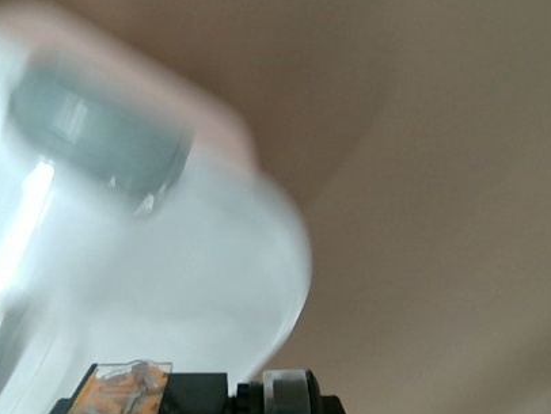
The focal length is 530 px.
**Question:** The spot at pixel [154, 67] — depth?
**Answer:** 13.0 inches

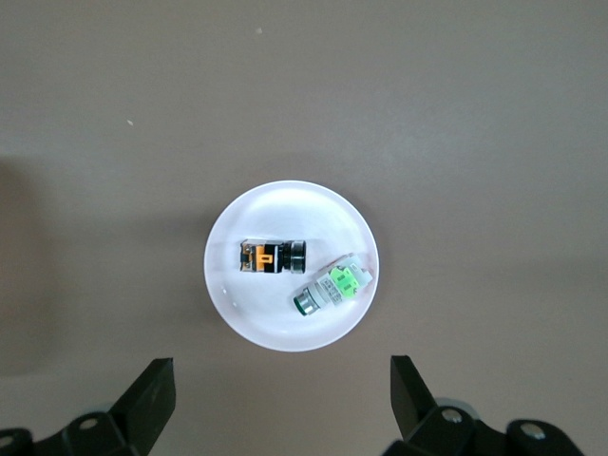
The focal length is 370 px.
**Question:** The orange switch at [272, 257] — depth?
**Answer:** 14.4 inches

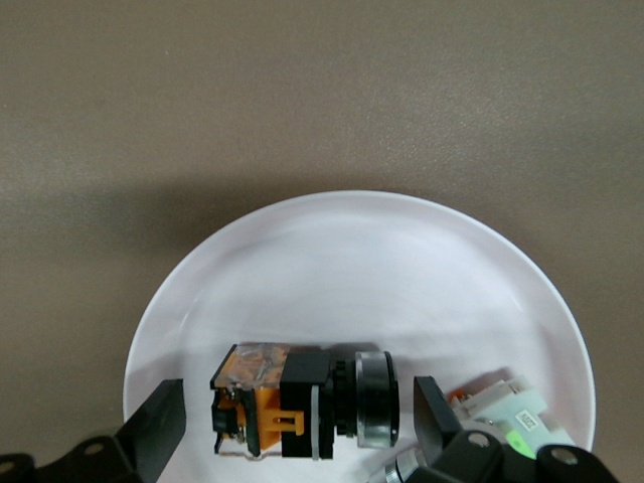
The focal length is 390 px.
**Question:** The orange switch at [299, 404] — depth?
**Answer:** 5.2 inches

